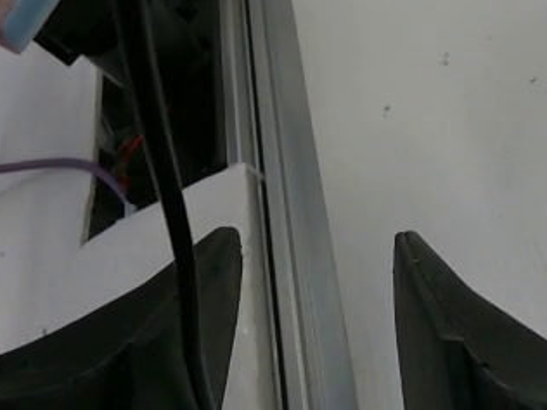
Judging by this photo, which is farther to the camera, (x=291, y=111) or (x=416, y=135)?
(x=291, y=111)

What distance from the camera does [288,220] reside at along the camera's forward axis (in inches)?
14.23

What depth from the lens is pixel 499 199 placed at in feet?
0.970

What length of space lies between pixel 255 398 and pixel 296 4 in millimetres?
259

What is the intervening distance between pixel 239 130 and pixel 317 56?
0.215 feet

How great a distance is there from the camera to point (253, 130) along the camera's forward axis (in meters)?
0.414

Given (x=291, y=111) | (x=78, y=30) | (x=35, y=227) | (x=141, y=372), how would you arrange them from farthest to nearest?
(x=35, y=227)
(x=291, y=111)
(x=78, y=30)
(x=141, y=372)

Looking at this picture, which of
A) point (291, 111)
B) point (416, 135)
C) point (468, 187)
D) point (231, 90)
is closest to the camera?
point (468, 187)

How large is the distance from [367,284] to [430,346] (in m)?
0.226

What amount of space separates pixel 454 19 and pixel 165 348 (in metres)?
0.316

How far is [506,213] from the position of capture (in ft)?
0.954

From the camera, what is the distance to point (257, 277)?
34.8cm

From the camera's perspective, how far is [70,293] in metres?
0.425

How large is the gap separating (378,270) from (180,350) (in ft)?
0.730

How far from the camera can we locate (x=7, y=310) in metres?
0.455

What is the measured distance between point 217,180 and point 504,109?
16.5cm

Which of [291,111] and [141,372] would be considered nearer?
[141,372]

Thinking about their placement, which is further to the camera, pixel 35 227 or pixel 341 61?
pixel 35 227

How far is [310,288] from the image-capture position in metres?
0.332

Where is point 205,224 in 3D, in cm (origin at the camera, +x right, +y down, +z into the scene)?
(-3.7, 1.0, 38.1)

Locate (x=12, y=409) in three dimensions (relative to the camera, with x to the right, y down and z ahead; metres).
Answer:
(-0.019, 0.015, 0.053)

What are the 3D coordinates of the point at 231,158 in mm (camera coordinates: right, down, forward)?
(-24, -28, 402)

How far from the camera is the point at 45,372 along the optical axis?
75 millimetres
